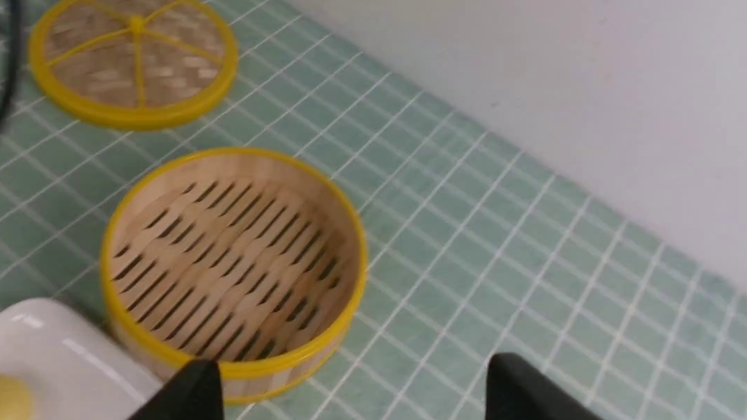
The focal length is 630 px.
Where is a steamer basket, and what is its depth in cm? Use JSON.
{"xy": [235, 250], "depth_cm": 58.5}
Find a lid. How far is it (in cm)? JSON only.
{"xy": [133, 46], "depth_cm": 71.5}
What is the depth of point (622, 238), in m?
0.729
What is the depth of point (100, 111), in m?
0.661
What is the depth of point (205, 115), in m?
0.715
